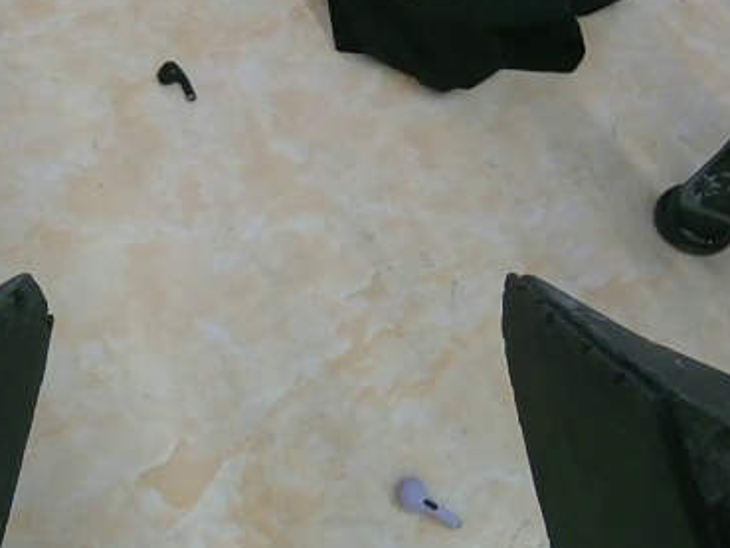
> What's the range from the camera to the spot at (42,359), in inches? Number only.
6
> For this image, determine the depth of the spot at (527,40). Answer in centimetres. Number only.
54
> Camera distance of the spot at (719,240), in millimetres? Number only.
504
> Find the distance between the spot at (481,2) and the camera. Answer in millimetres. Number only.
501
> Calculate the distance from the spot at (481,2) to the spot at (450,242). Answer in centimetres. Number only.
16
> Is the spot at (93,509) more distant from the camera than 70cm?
No.
